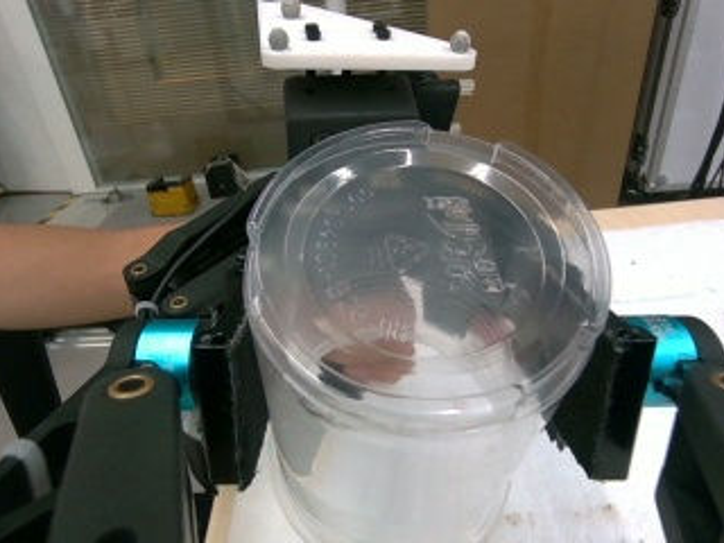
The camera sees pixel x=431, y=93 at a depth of 0.17 metres.
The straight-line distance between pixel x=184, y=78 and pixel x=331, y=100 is 2.47 metres.
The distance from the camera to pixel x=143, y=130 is 2.43 metres.
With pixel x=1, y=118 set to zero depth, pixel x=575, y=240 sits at -2.33 metres.
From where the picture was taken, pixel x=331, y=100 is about 0.16 metres away.
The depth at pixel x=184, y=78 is 2.31 metres.
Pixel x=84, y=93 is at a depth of 2.33 metres.
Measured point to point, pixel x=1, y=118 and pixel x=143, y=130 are 0.73 metres apart.
